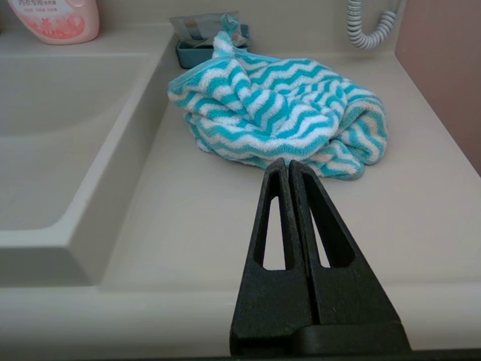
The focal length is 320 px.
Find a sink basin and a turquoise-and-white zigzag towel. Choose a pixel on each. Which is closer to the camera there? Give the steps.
Sink basin: pixel (53, 113), depth ~ 47.4 cm
Turquoise-and-white zigzag towel: pixel (273, 108), depth ~ 30.7 cm
Depths: 30.7 < 47.4
Answer: turquoise-and-white zigzag towel
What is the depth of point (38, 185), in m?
0.41
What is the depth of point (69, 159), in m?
0.44
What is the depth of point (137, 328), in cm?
26.5
